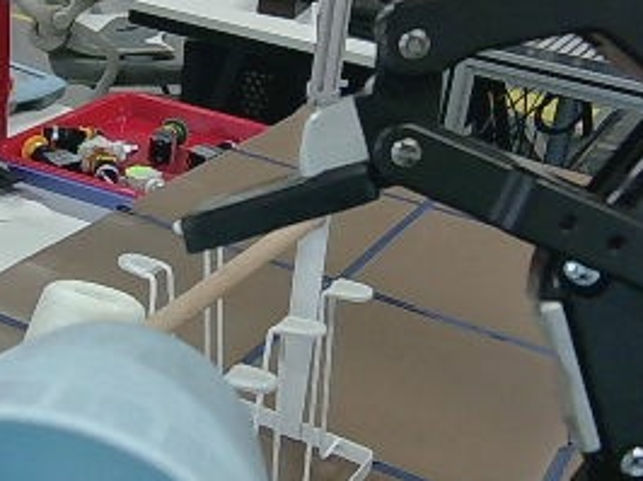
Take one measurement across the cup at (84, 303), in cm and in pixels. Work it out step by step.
True span ~ 5.2 cm
Edge pixels: (35, 311), (131, 296)
Span in the image = sqrt((131 - 35)**2 + (311 - 296)**2) = 97 px
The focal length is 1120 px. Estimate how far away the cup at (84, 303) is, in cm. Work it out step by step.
Distance = focal length * true span / span in the image = 1120 * 5.2 / 97 = 60.0 cm
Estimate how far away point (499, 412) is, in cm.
83.8
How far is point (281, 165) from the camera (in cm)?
124.8
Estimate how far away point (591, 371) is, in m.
0.199
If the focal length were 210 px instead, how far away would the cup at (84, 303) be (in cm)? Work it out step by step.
Distance = focal length * true span / span in the image = 210 * 5.2 / 97 = 11.3 cm
